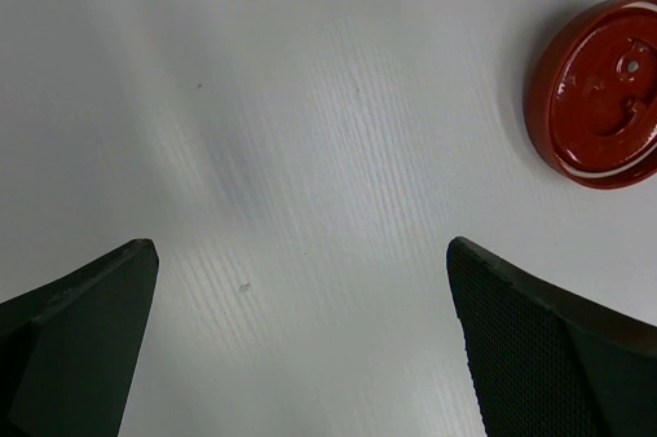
How far laterally do the gripper fingers have to travel to be aligned with the red lid? Give it in cm. Roughly is fine.
right by 20 cm
How far away along the pointing direction is the red lid from the gripper fingertips? Give it in cm. Roughly is fine.
~16 cm
